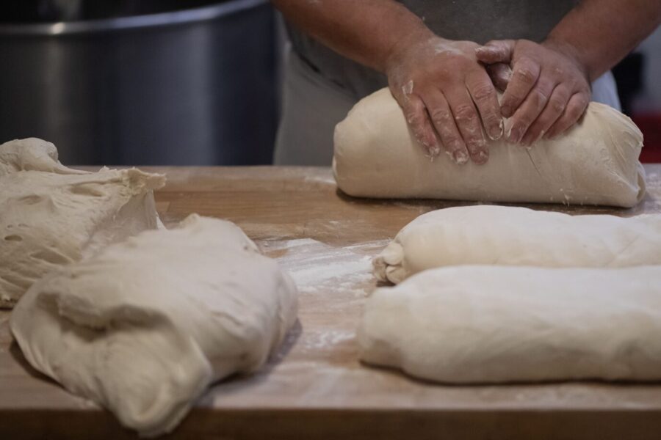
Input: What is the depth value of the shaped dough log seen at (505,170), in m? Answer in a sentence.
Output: The shaped dough log seen at (505,170) appears at a camera distance of 1.630 m.
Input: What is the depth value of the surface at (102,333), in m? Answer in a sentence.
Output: The surface at (102,333) appears at a camera distance of 1.277 m.
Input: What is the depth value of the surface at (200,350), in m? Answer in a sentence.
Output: The surface at (200,350) appears at a camera distance of 1.224 m.
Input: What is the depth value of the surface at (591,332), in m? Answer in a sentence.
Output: The surface at (591,332) appears at a camera distance of 1.252 m.
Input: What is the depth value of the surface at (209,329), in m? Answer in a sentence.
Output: The surface at (209,329) appears at a camera distance of 1.235 m.
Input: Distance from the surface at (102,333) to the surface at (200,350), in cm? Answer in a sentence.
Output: The estimated distance from the surface at (102,333) to the surface at (200,350) is 11.9 cm.
